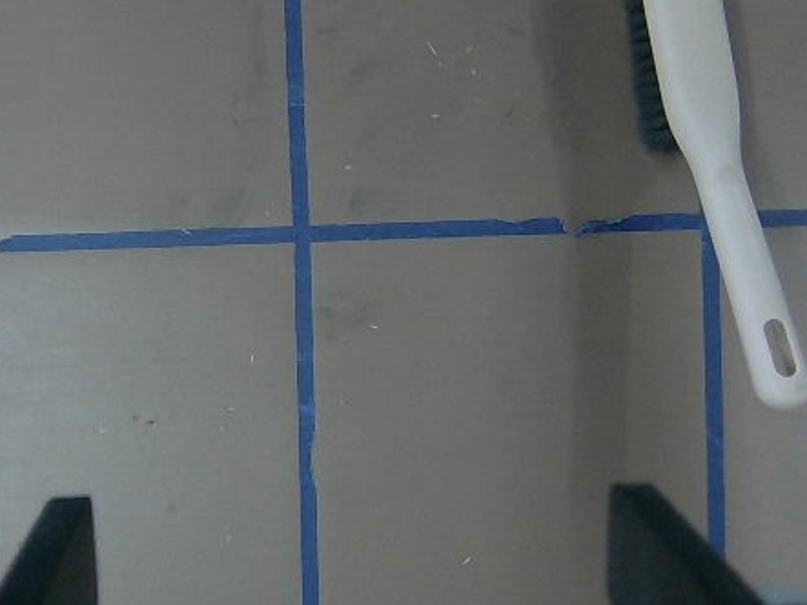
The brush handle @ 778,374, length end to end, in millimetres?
120mm
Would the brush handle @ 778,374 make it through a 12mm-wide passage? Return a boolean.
False
